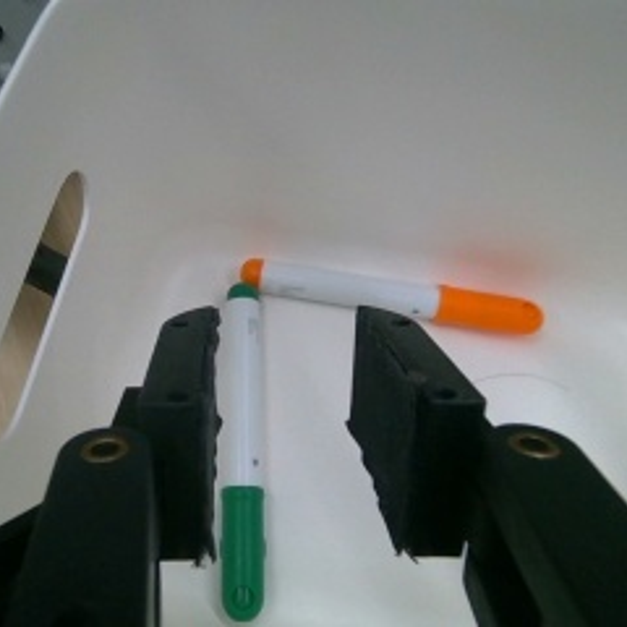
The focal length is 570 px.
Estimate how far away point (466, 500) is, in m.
0.076
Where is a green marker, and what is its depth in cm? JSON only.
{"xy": [241, 346], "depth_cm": 26.1}
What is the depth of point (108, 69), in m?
0.169
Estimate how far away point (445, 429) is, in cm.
7.3
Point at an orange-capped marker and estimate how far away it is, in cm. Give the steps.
Pixel: (453, 306)
Opposite edges: (241, 270), (542, 320)
Size in the image = sqrt((542 - 241)^2 + (320 - 270)^2) = 305 px
Real size ≈ 13.9 cm
Depth = focal length * real size / size in the image = 570 * 13.9 / 305 = 26.0 cm
